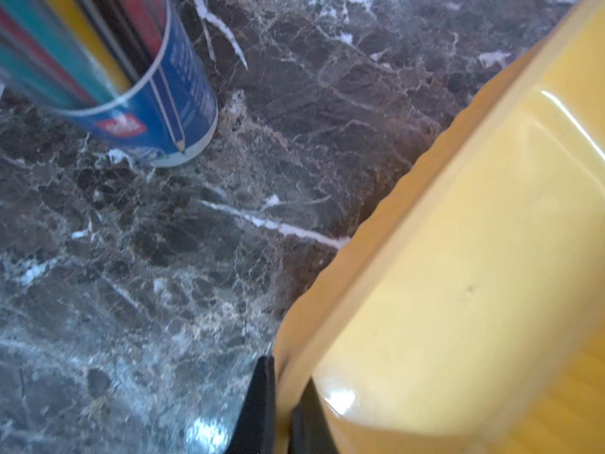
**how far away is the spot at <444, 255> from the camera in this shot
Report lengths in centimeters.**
15.5 centimeters

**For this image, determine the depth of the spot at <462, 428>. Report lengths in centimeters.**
15.9 centimeters

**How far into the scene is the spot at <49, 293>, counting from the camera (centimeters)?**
14.9 centimeters

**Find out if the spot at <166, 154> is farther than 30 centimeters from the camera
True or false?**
false

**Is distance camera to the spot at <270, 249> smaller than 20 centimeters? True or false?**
true

